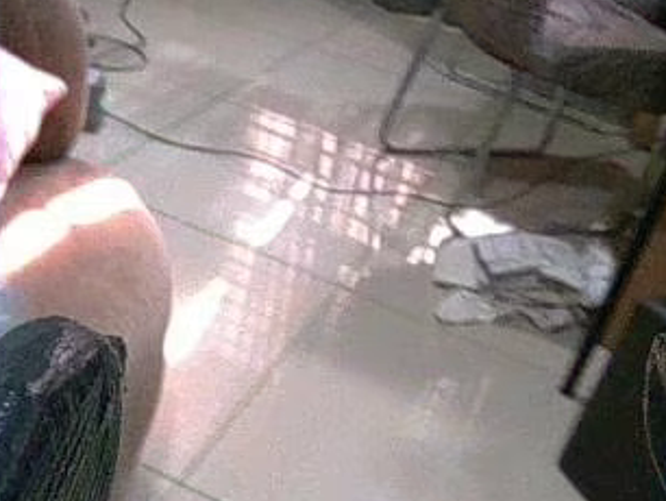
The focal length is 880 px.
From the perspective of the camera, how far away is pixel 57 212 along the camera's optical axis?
844mm

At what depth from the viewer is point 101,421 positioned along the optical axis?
90 mm

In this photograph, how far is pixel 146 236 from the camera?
2.882 feet

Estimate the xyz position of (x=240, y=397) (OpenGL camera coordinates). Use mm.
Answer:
(-124, -199, -1182)

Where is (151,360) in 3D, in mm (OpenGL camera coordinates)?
(-163, -100, -790)

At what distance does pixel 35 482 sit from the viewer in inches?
2.74

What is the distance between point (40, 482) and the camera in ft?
0.23

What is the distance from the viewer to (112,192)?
36.01 inches

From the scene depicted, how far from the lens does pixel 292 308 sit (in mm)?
1366

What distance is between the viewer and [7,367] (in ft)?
0.26

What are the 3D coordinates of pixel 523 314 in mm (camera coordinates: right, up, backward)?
(309, -106, -1438)

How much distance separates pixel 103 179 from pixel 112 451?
2.878 feet

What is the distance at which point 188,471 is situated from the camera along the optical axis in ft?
3.47
